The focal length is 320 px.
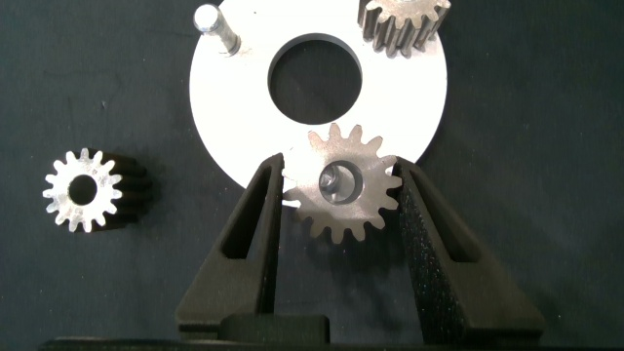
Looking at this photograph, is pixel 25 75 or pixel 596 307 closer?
pixel 596 307

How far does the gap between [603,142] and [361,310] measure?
15.1 cm

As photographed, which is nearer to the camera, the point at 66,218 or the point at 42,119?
the point at 66,218

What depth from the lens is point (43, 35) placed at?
7.45 inches

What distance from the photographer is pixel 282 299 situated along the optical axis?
16.6 cm

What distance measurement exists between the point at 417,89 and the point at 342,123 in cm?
4.2

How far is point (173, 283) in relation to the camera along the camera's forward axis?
170mm

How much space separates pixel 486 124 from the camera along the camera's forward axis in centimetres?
16.5

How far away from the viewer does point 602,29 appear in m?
0.17

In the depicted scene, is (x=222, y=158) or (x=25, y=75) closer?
(x=222, y=158)

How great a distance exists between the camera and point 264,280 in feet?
0.23

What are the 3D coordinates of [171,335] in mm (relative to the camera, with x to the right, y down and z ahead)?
(-75, 86, 168)

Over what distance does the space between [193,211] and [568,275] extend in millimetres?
197

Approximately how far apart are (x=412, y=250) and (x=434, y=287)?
1.8cm

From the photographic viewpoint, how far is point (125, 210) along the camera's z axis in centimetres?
15.9

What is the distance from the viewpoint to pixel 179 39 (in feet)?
0.60

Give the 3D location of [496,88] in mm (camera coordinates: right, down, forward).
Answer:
(98, -46, 166)

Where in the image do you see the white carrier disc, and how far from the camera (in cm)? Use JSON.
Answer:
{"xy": [409, 97], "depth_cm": 16.2}
